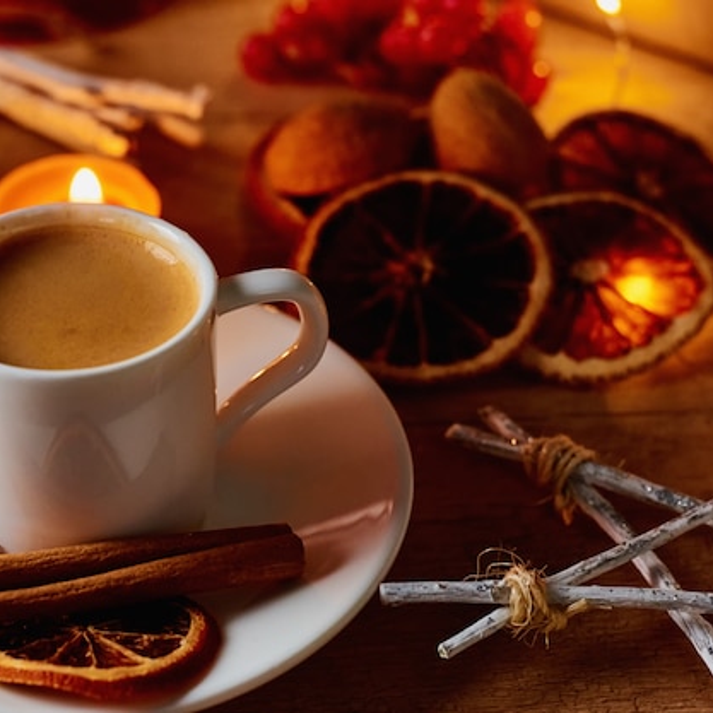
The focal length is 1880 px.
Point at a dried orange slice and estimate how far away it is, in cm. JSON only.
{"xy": [428, 274], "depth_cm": 45.7}
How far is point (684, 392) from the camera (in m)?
0.450
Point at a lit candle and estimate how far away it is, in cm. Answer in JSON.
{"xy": [74, 185], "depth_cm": 47.0}
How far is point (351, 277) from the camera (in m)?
0.457
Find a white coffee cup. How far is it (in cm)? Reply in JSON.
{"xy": [103, 409], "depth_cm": 35.9}
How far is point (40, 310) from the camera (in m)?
0.378
